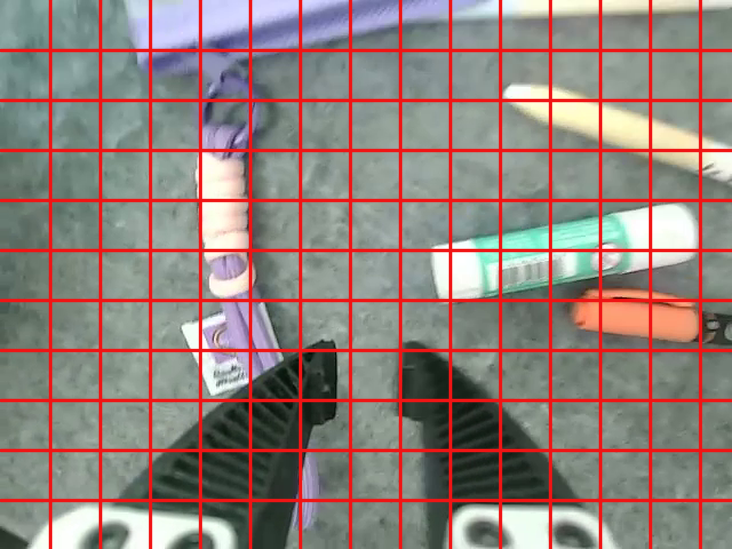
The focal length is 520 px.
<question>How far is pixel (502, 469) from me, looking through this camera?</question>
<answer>around 0.089 metres</answer>
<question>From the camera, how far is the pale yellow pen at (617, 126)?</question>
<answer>around 0.172 metres</answer>
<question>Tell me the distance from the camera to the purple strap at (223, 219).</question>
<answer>around 0.173 metres</answer>
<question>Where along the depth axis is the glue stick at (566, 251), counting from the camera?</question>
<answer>around 0.167 metres</answer>
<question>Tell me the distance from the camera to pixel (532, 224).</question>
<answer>around 0.183 metres</answer>
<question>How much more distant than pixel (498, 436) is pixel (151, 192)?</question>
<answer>around 0.085 metres</answer>
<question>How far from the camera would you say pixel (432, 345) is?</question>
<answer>around 0.192 metres</answer>
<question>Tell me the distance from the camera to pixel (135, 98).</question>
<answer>around 0.176 metres</answer>
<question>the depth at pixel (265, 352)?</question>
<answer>around 0.183 metres</answer>
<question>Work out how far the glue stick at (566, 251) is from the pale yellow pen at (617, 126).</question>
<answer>around 0.045 metres</answer>
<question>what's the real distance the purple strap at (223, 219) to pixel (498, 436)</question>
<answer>around 0.114 metres</answer>
